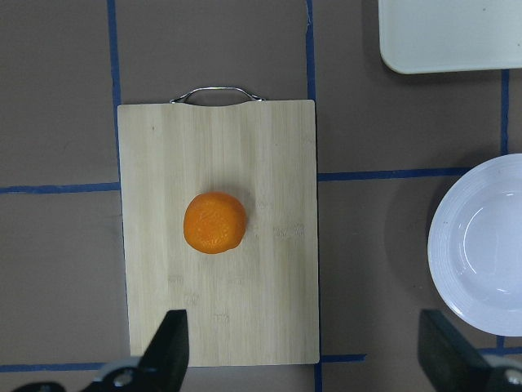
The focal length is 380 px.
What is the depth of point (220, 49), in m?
0.46
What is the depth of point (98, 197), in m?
0.48
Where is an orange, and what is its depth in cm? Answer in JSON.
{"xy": [214, 222], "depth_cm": 41.3}
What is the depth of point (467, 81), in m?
0.46
